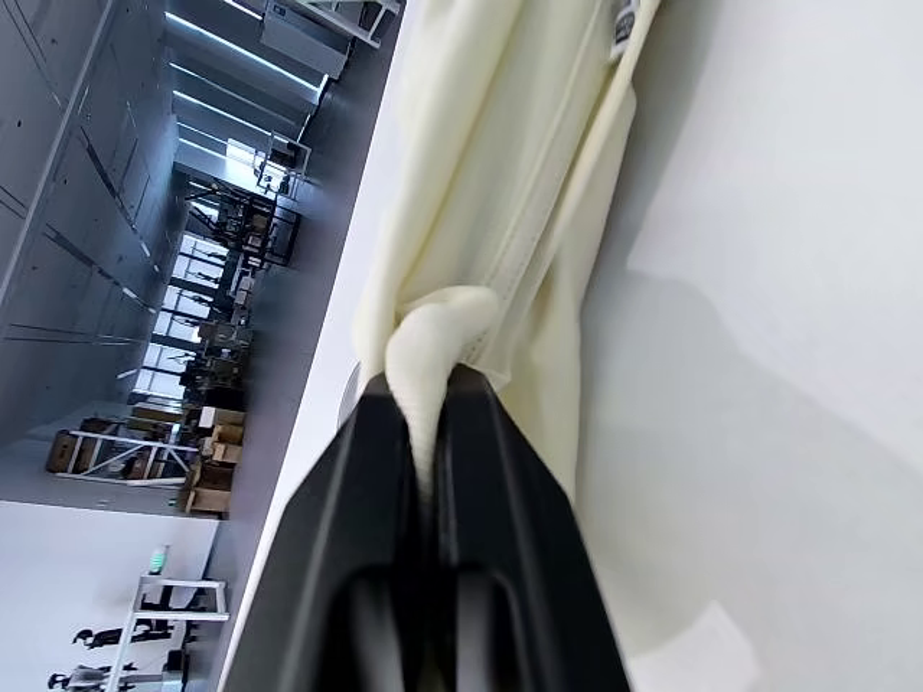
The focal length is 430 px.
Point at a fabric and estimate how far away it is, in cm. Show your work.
Pixel: (517, 104)
Opposite edges: (383, 218), (595, 255)
Apparent size = sqrt((595 - 383)^2 + (255 - 218)^2) = 215 px
True size ≈ 5.3 cm
Depth = focal length * true size / apparent size = 430 * 5.3 / 215 = 10.6 cm
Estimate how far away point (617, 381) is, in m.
0.105
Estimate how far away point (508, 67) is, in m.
0.105
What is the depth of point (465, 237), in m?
0.106
